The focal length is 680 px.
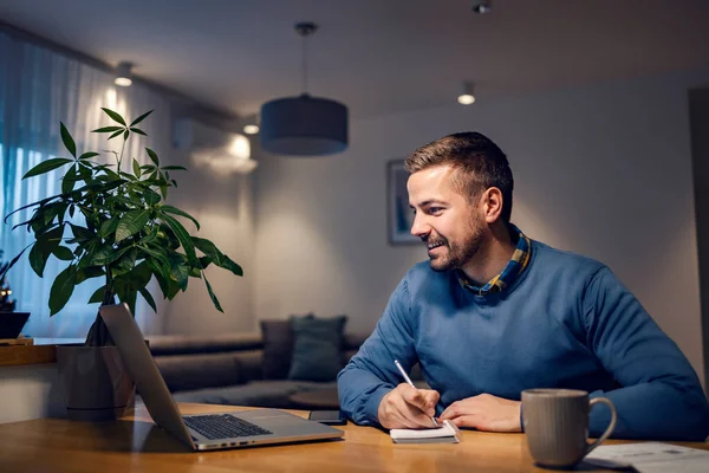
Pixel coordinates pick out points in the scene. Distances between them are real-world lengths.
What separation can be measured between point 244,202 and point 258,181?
279 millimetres

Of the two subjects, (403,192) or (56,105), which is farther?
(403,192)

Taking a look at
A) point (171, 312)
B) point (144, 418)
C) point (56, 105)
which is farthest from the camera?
point (171, 312)

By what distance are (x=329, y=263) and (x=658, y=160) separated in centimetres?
275

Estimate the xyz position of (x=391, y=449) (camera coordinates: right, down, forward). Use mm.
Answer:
(58, 330, 1046)

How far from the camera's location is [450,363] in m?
1.54

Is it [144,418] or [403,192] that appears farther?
[403,192]

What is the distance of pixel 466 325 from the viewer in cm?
154

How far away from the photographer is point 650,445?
1.05 m

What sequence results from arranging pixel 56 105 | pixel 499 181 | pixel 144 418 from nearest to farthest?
pixel 144 418 → pixel 499 181 → pixel 56 105

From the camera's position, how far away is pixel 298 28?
157 inches

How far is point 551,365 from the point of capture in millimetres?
1455

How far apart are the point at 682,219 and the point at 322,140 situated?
2626 mm

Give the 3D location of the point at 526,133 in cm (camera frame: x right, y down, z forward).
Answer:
(134, -81, 528)

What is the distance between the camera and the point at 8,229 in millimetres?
3959

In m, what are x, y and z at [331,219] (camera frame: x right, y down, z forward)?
(-0.20, -0.15, 5.97)

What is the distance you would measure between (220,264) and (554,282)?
2.40 feet

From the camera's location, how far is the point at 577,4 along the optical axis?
147 inches

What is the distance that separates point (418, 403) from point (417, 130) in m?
4.66

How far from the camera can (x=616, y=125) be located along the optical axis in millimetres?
5023

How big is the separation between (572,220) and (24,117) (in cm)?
383

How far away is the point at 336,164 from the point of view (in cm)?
598
